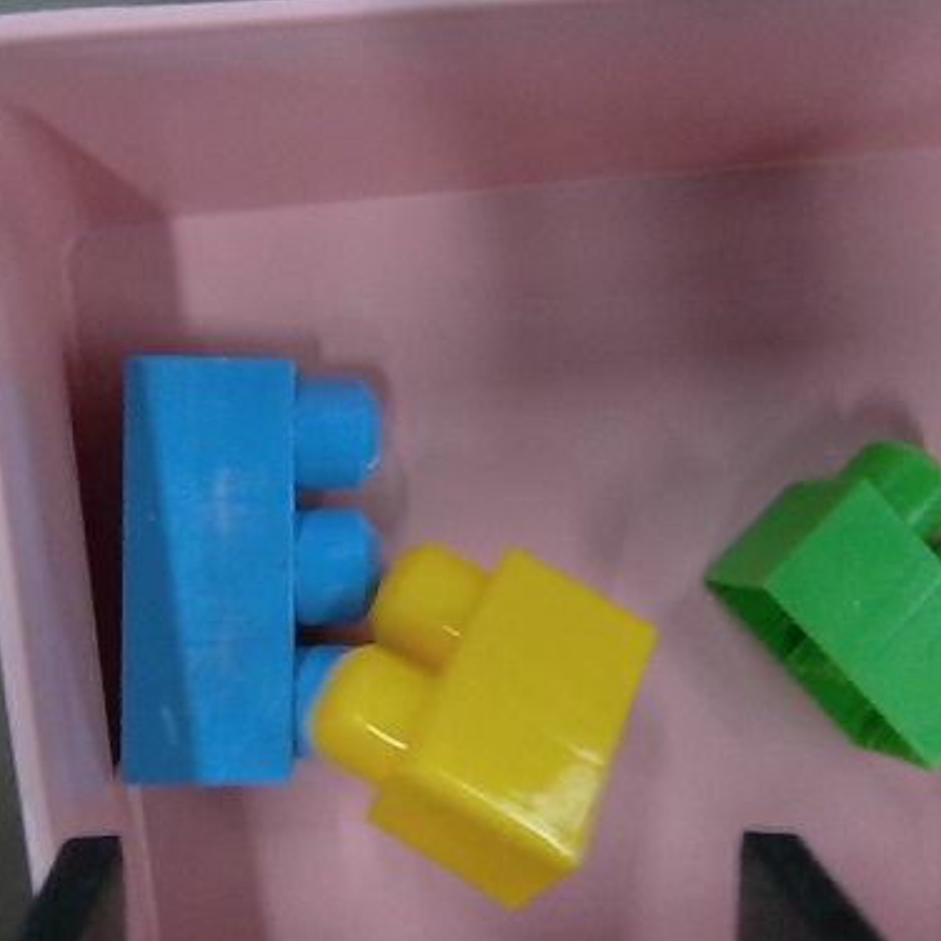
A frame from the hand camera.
**Question:** For the hand to aim right at the blue block at pixel <233, 566>, up or down according to its camera? Return JSON.
**Answer:** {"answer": "up"}

**Question:** How far away from the viewer does the green block at pixel <884, 614> sit (centimeters)? Return JSON.
**Answer:** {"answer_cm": 27.5}

**Question:** distance from camera to the blue block at pixel <233, 566> (centimeters)? Return JSON.
**Answer:** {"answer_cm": 25.6}

**Question:** sideways + vertical offset from gripper axis to the green block at pixel <884, 614>
Report lengths in centimeters. Return JSON. Positive means left and up.
**Answer:** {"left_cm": -11.3, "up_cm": 0.4}

